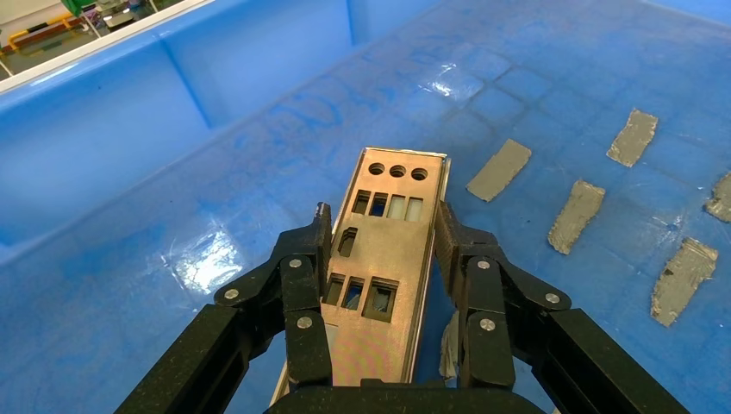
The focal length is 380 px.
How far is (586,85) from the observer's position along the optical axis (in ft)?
0.854

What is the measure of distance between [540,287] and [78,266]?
0.801ft

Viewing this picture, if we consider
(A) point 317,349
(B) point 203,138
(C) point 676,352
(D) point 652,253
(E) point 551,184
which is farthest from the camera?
(B) point 203,138

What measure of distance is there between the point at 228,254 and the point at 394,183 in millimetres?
101

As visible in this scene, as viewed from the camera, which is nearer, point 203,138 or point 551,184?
point 551,184

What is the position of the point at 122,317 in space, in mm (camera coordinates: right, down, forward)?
(-127, 55, 194)

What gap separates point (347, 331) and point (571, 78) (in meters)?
0.240

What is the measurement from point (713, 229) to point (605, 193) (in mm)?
50

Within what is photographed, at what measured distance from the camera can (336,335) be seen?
0.507ft

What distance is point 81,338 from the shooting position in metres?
0.190

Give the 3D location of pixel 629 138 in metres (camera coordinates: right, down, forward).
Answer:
(0.162, -0.045, 0.229)

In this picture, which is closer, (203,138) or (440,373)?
(440,373)

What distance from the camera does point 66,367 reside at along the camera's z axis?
182 mm

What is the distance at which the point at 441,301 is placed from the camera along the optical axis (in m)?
0.187

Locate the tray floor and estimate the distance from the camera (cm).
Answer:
(259, 128), 26.8 cm

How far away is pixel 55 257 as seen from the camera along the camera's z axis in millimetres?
221

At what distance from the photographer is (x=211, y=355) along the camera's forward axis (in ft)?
0.291

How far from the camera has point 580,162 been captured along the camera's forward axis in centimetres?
22.2
